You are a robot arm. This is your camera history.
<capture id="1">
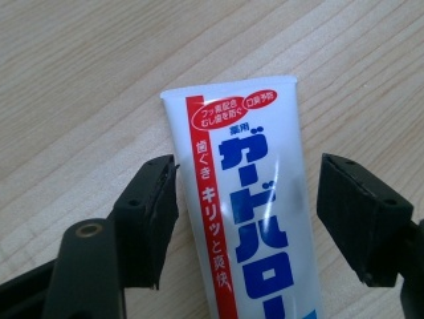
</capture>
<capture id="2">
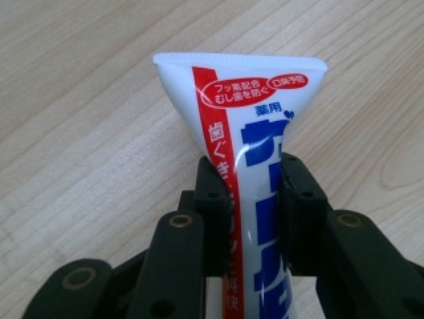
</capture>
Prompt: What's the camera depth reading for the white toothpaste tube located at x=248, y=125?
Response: 8.5 centimetres

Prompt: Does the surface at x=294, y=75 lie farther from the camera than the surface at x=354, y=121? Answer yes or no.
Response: No

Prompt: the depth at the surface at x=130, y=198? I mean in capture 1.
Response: 7.4 centimetres

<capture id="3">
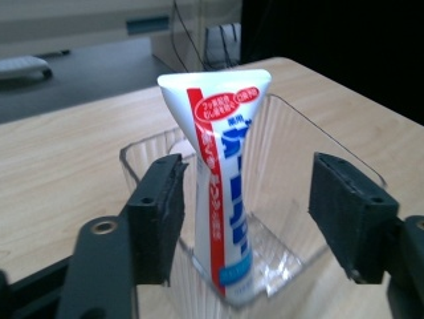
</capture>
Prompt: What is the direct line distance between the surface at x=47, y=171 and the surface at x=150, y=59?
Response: 181.1 centimetres

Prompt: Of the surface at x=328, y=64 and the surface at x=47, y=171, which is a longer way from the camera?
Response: The surface at x=328, y=64

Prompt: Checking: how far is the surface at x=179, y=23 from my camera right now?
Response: 141.7 centimetres

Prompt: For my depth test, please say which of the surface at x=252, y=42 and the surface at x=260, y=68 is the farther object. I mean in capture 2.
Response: The surface at x=252, y=42

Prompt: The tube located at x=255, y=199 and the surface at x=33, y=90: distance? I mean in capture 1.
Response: 11.4 centimetres

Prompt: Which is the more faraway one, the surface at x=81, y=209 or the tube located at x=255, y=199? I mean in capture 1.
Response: The surface at x=81, y=209

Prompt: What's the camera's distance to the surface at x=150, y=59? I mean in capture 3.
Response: 194.5 centimetres

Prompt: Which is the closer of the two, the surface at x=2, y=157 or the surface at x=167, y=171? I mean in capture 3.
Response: The surface at x=167, y=171

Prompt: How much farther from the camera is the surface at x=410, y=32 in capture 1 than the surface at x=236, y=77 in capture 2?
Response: 5.2 centimetres

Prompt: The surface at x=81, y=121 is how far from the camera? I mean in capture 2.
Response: 13.7 centimetres

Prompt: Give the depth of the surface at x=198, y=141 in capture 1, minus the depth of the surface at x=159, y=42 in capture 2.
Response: -2.4 centimetres

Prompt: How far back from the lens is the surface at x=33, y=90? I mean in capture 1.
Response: 13.6 centimetres

